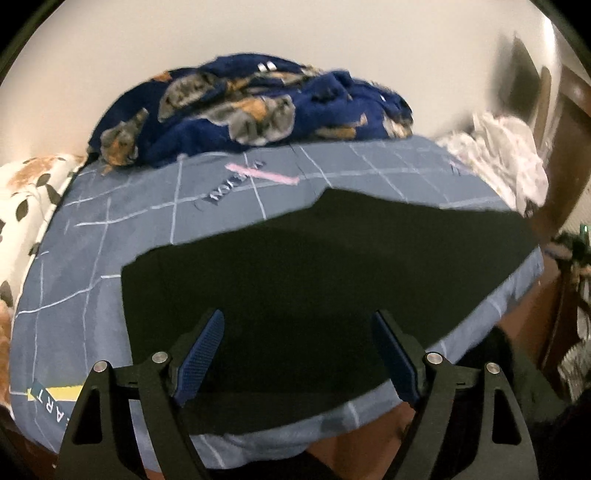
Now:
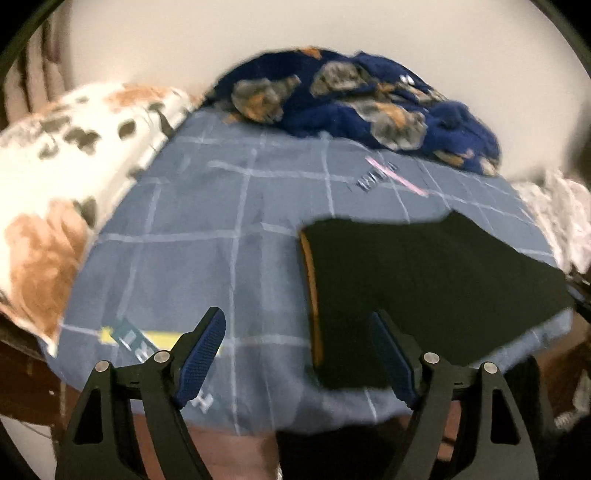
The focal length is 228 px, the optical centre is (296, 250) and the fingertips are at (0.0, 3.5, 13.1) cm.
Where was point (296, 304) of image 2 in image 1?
[122, 347]
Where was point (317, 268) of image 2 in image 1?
[128, 308]
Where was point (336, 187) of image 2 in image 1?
[181, 210]
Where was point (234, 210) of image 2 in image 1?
[92, 263]
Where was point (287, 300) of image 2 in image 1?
[116, 344]
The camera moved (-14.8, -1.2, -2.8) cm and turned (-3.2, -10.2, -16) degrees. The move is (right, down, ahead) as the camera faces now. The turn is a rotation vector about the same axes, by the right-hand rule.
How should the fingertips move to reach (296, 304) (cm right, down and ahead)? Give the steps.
Match in image 1: (122, 347)
Lens distortion: too large to triangulate
Depth by eye ≈ 21.0 cm
Right of the camera ≈ 0.1 cm
Down from the camera ≈ 5.1 cm
From the fingertips = (right, down, depth) - fingertips = (0.1, 5.1, 21.0) - (0.0, 3.5, 13.1) = (0.1, 1.6, 7.9) cm
Between the fingers? no
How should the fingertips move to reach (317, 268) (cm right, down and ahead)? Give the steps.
Match in image 1: (128, 308)
Lens distortion: too large to triangulate
Depth by eye ≈ 21.8 cm
Right of the camera = (x - centre x) · depth / focal length = (317 - 296) · 21.8 / 228 = 2.0 cm
Down from the camera = (y - centre y) · depth / focal length = (268 - 250) · 21.8 / 228 = 1.7 cm
From the fingertips = (right, down, depth) - fingertips = (2.0, 1.7, 21.8) - (0.0, 3.5, 13.1) = (2.0, -1.8, 8.7) cm
Between the fingers? no
